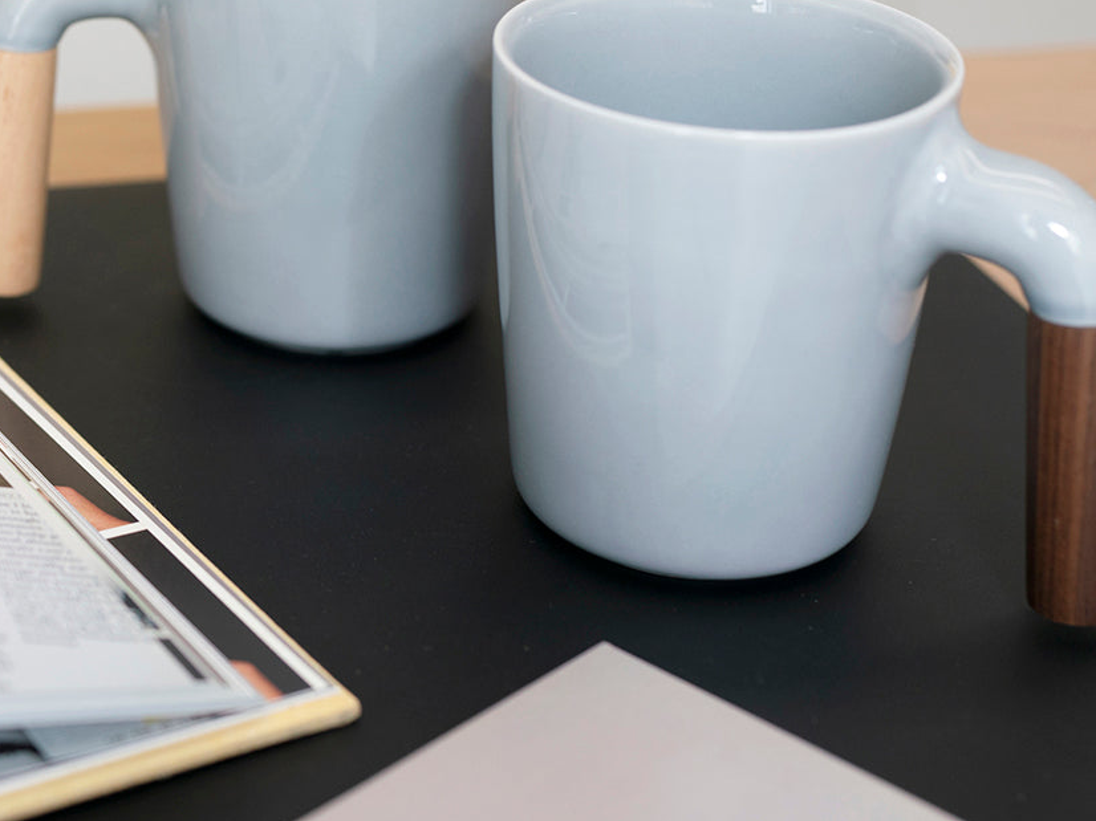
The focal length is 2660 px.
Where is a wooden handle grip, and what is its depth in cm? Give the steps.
Location: (1083, 470)
Endpoints: (1080, 622), (1083, 329)
Apparent size = sqrt((1083 - 1080)^2 + (622 - 329)^2) = 293 px
Physical size ≈ 5.3 cm
Distance = focal length * physical size / apparent size = 2660 * 5.3 / 293 = 48.1 cm
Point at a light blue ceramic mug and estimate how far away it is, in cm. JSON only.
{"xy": [779, 281], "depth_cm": 46.3}
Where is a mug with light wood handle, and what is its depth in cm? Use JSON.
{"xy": [280, 88], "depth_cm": 54.0}
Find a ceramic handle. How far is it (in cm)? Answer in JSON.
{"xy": [1058, 358], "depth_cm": 47.4}
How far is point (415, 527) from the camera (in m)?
0.514
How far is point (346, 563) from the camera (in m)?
0.501
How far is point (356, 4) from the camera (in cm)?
53.0
